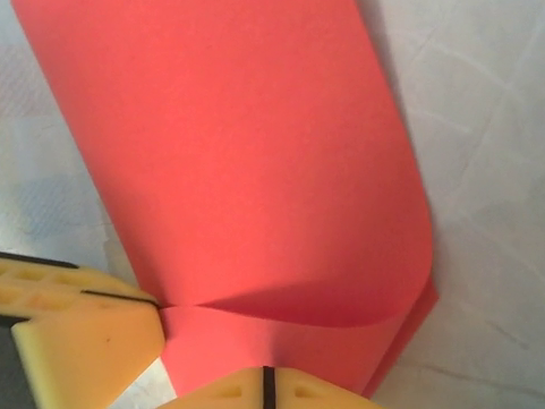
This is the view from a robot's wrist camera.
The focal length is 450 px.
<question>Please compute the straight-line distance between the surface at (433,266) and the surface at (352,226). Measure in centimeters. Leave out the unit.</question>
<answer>1.5</answer>
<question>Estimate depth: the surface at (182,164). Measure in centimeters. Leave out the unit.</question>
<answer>10.7</answer>
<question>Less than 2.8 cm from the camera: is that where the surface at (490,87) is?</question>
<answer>No.</answer>
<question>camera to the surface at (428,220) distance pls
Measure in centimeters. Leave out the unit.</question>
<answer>7.2</answer>
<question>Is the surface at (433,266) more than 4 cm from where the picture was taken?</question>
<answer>Yes.</answer>
